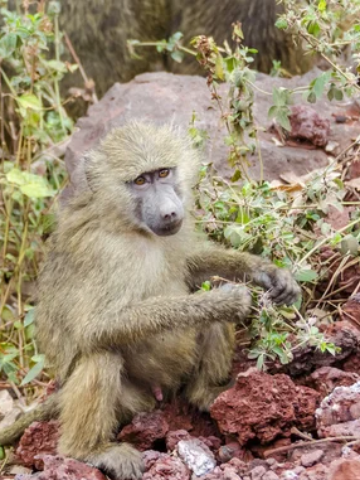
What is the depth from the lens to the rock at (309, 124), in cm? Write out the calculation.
Edges: (287, 131), (330, 131)
Actual size across the view ≈ 20.8 cm
Size in pixels = 330 - 287 = 43 px
Focal length ≈ 980 px
Distance = focal length * actual size / size in pixels = 980 * 20.8 / 43 = 474.0 cm
